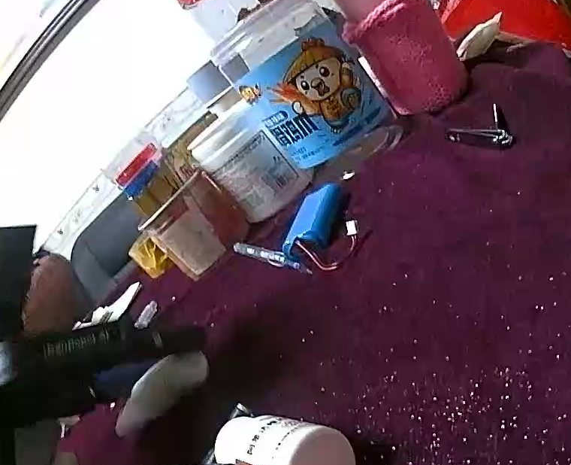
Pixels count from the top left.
closer to camera (the spot at pixel (37, 303) vs the spot at pixel (422, 253))	The spot at pixel (422, 253).
depth to the spot at pixel (113, 103)	68.0 inches.
d(the spot at pixel (505, 448), the spot at pixel (486, 3))	39.5 inches.
the spot at pixel (96, 331) ↔ the spot at pixel (422, 253) distance	6.8 inches.
true distance the spot at pixel (113, 103) to the spot at pixel (255, 193)	60.5 inches.
the spot at pixel (486, 3) distance to camera	34.0 inches.
